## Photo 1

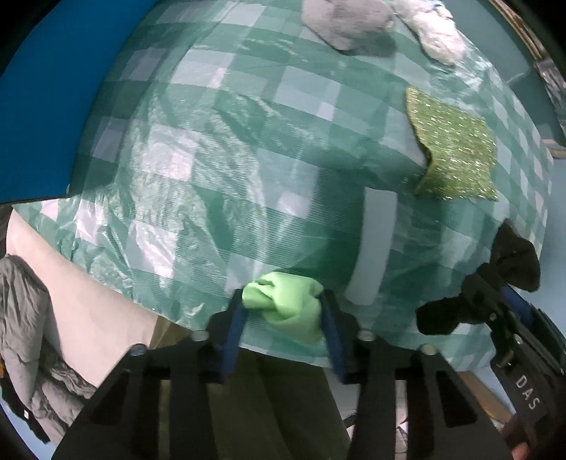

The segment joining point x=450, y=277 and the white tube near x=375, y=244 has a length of 6.7 cm.
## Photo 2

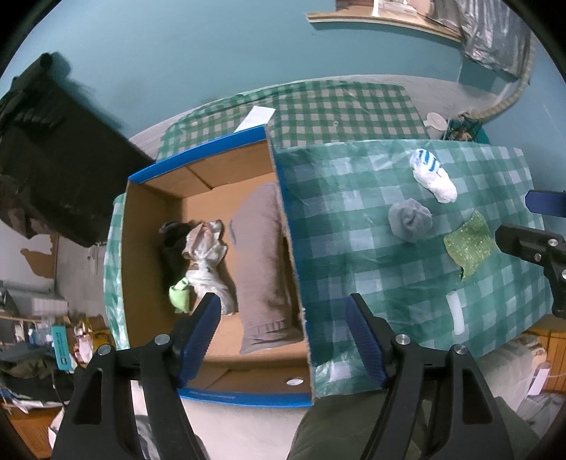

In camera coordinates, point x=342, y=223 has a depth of 30.0 cm.
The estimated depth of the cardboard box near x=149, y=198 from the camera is 30.7 cm.
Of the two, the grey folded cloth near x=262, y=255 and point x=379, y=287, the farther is point x=379, y=287.
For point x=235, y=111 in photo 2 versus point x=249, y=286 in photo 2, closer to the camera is point x=249, y=286 in photo 2.
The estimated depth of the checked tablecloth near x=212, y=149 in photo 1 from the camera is 8.9 cm.
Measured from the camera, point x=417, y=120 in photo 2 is 63.7 cm away.
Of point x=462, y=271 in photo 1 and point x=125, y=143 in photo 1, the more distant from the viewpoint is point x=462, y=271 in photo 1.
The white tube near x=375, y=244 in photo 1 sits 10.2 cm from the camera.
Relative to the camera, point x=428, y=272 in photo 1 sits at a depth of 10.7 cm.
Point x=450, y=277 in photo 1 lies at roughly 10.9 cm from the camera.
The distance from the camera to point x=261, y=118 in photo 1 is 8.8 cm.
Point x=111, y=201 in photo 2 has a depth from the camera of 79.4 cm.
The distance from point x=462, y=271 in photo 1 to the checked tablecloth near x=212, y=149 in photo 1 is 16.9 cm.
